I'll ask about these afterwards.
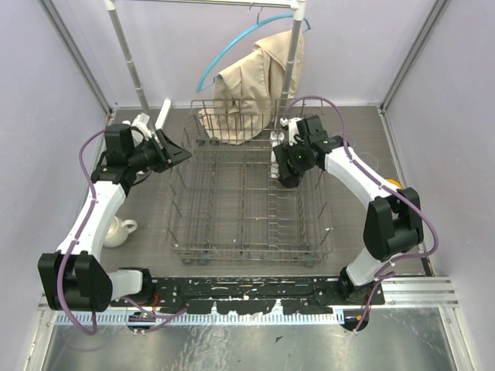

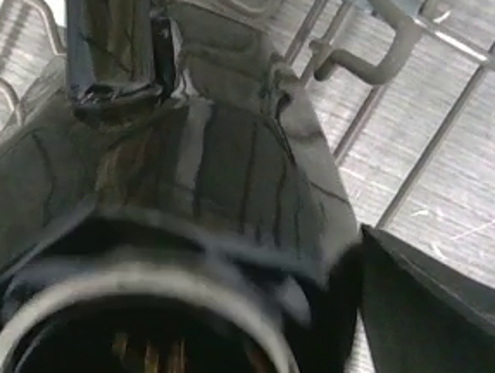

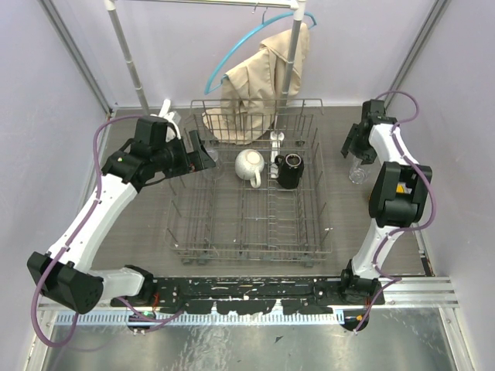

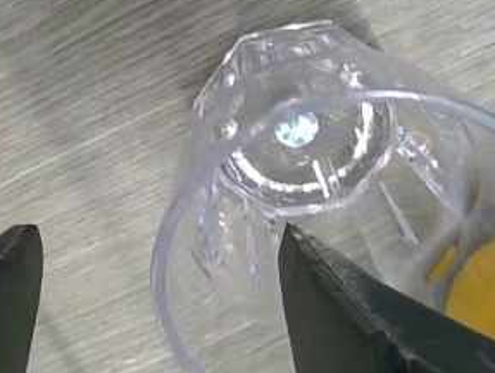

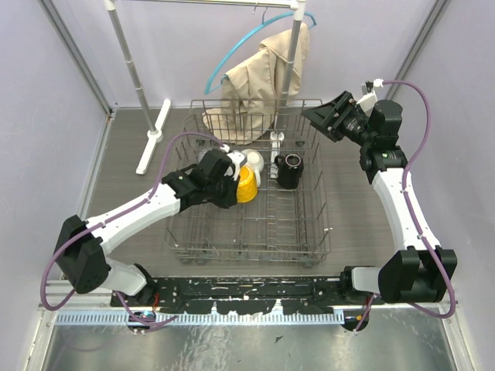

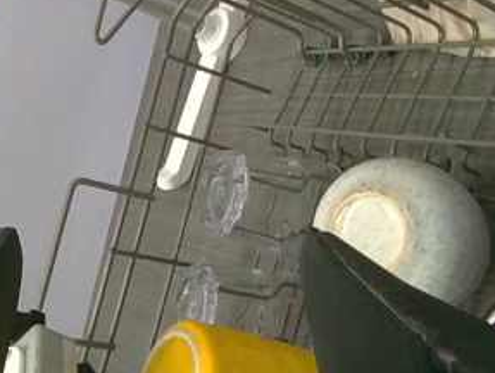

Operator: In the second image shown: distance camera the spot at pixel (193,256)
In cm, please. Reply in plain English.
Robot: The spot at pixel (193,256) appears at a camera distance of 9.2cm.
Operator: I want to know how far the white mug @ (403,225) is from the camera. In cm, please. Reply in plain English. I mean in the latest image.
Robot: From the lens, the white mug @ (403,225) is about 37.2cm away.
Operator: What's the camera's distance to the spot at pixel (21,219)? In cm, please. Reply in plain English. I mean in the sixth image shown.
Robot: The spot at pixel (21,219) sits 90.3cm from the camera.
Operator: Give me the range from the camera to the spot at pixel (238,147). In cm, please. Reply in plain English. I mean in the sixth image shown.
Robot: The distance from the camera to the spot at pixel (238,147) is 71.8cm.
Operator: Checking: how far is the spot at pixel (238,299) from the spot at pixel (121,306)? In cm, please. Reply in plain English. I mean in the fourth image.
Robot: The distance from the spot at pixel (238,299) to the spot at pixel (121,306) is 4.3cm.
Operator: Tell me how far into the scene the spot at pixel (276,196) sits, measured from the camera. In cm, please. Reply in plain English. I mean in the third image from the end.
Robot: Judging by eye, the spot at pixel (276,196) is 22.8cm from the camera.
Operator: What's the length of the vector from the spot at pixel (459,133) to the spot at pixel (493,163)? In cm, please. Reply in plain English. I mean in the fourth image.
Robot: The segment joining the spot at pixel (459,133) and the spot at pixel (493,163) has a length of 1.5cm.
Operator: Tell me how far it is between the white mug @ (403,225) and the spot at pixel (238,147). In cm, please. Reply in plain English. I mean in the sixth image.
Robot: The real-world distance between the white mug @ (403,225) and the spot at pixel (238,147) is approximately 36.3cm.
